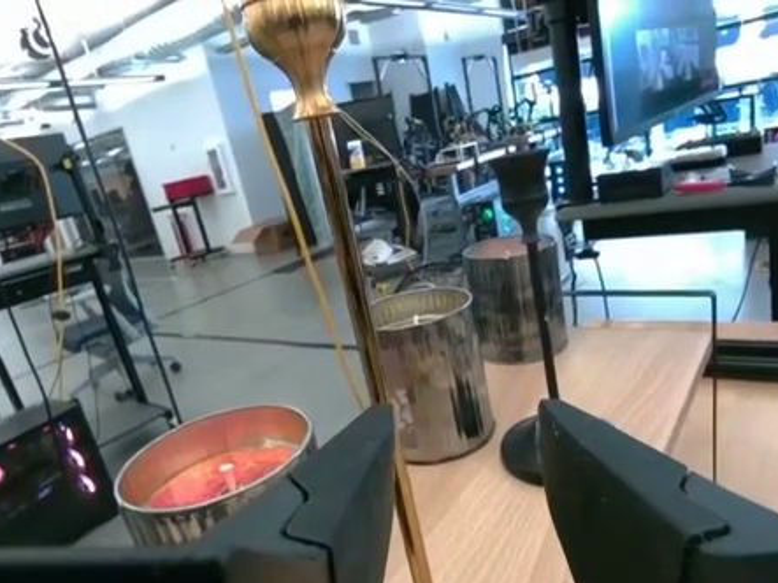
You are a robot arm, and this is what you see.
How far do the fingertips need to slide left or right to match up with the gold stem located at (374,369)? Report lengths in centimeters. 1.9 cm to the left.
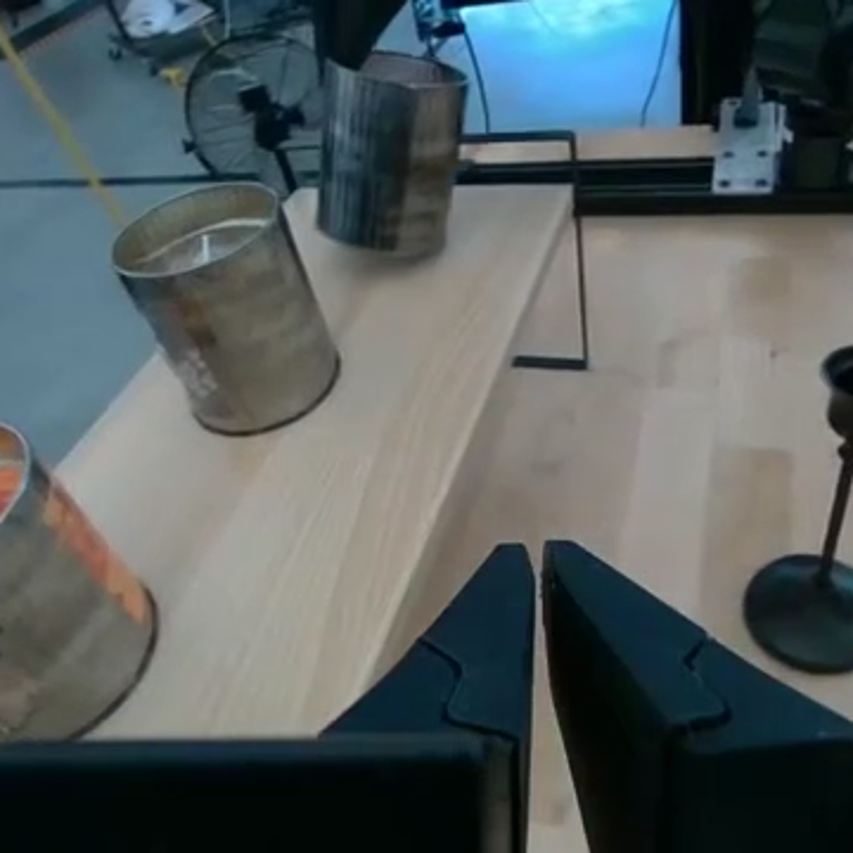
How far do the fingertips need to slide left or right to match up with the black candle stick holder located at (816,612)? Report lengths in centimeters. 17.1 cm to the right.
